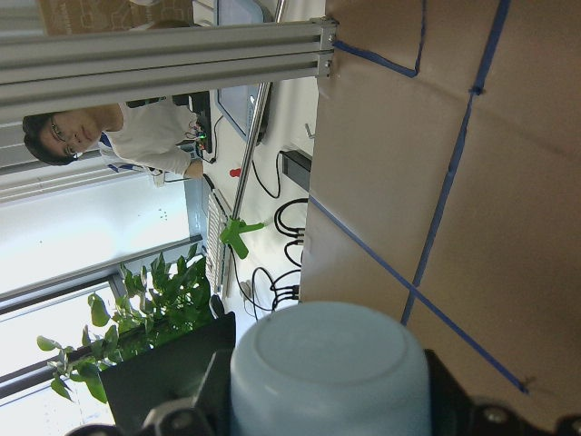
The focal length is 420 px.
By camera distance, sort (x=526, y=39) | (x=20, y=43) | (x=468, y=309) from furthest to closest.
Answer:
(x=468, y=309)
(x=20, y=43)
(x=526, y=39)

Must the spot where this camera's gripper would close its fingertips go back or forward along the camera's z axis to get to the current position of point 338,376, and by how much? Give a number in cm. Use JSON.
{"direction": "back", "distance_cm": 5.3}

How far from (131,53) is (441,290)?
42.0cm

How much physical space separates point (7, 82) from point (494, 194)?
45.2 centimetres

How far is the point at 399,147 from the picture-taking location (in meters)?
0.490

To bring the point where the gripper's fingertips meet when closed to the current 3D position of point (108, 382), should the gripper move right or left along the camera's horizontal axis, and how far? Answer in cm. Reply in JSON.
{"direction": "left", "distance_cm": 39.5}

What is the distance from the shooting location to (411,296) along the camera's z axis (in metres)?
0.545

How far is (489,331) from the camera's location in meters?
0.451

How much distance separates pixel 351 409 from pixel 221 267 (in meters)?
1.318

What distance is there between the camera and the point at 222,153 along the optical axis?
1162 millimetres

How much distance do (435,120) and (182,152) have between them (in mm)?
1240

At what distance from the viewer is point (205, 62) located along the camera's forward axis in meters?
0.453

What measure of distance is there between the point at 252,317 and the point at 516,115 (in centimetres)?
107.0

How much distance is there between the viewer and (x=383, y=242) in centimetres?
56.3

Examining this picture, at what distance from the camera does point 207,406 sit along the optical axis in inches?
4.59

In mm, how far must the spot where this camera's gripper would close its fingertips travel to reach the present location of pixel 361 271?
471

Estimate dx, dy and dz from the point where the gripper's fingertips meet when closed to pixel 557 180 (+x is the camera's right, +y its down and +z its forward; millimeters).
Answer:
(207, -89, 188)

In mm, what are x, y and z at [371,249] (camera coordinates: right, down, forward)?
(111, 44, 589)

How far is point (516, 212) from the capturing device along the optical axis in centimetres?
38.7

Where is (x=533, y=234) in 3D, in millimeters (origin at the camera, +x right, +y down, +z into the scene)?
(217, 15, 379)

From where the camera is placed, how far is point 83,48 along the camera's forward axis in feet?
1.266

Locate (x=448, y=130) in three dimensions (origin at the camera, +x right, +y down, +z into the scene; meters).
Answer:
(0.157, -0.089, 0.427)

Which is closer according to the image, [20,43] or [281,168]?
[20,43]

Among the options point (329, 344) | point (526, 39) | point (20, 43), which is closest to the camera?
point (329, 344)

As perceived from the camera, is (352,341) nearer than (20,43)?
Yes

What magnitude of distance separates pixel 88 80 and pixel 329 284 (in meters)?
0.473

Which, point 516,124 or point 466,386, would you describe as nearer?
point 516,124
